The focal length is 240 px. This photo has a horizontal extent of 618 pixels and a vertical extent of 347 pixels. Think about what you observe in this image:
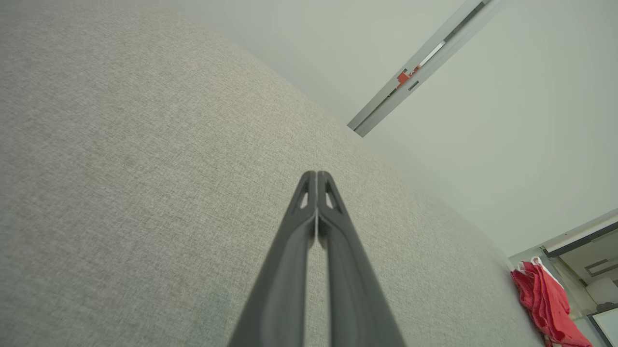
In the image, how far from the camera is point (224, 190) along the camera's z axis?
0.20 m

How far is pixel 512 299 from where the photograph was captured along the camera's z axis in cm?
43.3

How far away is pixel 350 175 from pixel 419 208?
167 mm

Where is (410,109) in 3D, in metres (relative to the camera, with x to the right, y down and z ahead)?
(0.320, -0.176, 0.743)

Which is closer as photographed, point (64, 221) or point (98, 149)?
point (64, 221)

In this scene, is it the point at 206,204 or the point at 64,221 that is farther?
the point at 206,204

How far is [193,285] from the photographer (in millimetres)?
149

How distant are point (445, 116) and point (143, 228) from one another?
820mm

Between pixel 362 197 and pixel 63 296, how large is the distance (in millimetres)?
286

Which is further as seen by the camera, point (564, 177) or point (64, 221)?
point (564, 177)

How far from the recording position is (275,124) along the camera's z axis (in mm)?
303

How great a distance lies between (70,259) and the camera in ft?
0.40

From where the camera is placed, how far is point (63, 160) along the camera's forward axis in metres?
0.14

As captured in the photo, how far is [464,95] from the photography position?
2.266ft

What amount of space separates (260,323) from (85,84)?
0.795 feet

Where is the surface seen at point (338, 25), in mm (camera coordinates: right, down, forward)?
(80, -382, 636)

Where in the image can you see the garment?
[545, 304]

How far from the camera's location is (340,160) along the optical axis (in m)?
0.34
